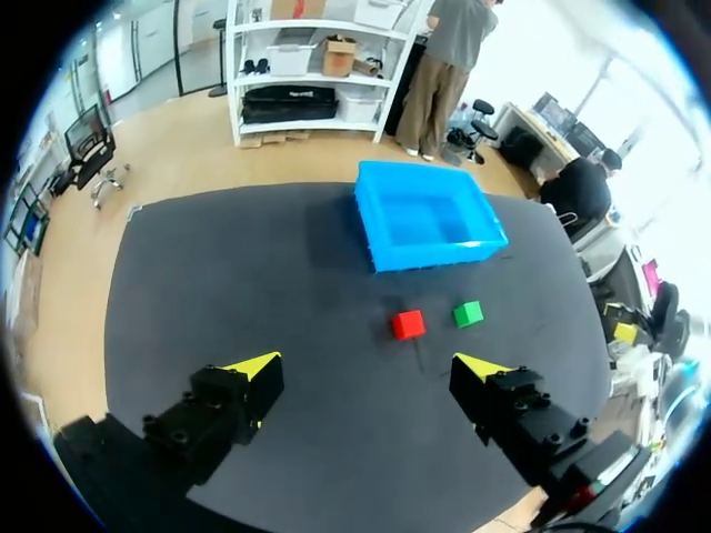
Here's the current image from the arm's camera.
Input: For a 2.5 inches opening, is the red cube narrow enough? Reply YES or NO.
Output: YES
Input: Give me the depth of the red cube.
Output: 11.0 inches
